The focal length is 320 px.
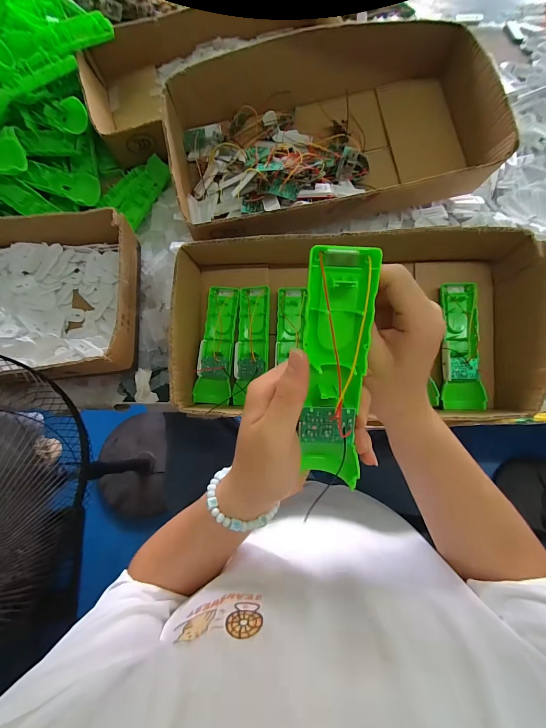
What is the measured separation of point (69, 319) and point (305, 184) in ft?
1.250

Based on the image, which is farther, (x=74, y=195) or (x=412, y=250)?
(x=74, y=195)

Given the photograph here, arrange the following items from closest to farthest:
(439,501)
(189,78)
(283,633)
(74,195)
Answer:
(283,633)
(439,501)
(189,78)
(74,195)

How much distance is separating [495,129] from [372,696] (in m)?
0.574

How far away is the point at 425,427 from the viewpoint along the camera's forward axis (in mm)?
265

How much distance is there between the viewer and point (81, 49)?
0.528 m

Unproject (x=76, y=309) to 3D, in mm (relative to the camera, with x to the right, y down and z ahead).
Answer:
(-293, -81, 470)

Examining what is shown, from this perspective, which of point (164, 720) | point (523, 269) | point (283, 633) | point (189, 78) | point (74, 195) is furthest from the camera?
point (74, 195)

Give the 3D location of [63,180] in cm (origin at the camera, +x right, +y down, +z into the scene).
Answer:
(-33.3, -29.1, 50.1)

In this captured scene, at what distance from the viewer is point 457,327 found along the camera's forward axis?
0.408m

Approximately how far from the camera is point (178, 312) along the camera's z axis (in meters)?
0.392

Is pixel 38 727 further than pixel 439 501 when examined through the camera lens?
No

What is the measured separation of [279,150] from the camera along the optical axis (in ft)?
1.378

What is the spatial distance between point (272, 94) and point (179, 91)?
132 mm

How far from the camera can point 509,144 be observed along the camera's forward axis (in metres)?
0.379

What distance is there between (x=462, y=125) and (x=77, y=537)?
4.689 feet

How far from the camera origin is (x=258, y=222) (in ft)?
1.386

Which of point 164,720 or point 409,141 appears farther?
point 409,141

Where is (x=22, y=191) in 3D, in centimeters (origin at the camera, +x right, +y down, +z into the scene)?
(-38.2, -26.4, 48.2)

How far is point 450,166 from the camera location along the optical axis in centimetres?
44.2

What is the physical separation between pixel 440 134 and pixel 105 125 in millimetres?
525

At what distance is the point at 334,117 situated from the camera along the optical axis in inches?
18.61

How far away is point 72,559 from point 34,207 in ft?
3.483
